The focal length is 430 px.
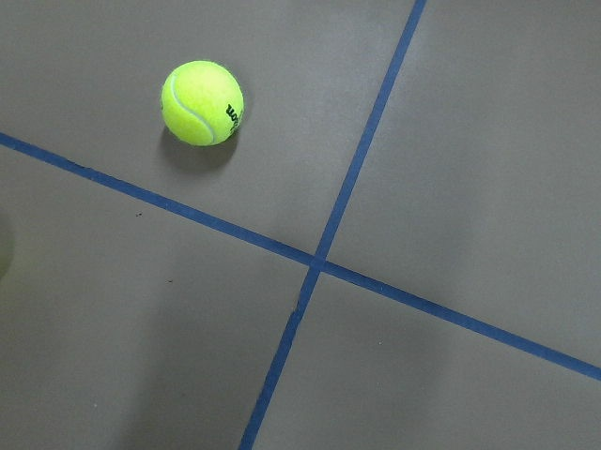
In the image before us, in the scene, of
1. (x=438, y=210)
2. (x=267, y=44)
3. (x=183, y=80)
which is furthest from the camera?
(x=267, y=44)

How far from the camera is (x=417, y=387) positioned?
1.157 ft

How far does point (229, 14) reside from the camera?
41.4 cm

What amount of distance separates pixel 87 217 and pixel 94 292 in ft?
0.209

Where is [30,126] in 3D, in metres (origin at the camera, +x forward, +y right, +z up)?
(0.385, -0.241, 0.087)

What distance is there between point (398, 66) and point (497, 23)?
11.0 cm

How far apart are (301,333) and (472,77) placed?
28.4cm

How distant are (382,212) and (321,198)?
5.5 cm

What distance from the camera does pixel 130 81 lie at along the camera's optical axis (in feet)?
1.303

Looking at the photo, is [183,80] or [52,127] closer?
[183,80]

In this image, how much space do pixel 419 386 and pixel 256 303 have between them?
14.9 cm

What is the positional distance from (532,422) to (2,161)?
19.64 inches

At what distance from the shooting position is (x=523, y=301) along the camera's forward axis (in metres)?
0.369

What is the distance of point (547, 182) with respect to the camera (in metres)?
0.391

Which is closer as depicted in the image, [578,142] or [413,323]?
[413,323]

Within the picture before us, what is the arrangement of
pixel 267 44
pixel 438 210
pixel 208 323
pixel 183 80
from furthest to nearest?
pixel 267 44
pixel 438 210
pixel 208 323
pixel 183 80

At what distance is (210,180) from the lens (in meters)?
0.381

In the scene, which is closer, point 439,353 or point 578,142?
point 439,353

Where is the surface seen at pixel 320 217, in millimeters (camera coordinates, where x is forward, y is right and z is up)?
(378, 17, 5)

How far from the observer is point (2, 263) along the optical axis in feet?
1.184

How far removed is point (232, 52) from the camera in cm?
40.6

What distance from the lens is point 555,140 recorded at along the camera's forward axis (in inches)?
15.71

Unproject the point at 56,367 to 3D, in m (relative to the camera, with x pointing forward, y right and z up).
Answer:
(0.347, -0.196, -0.115)
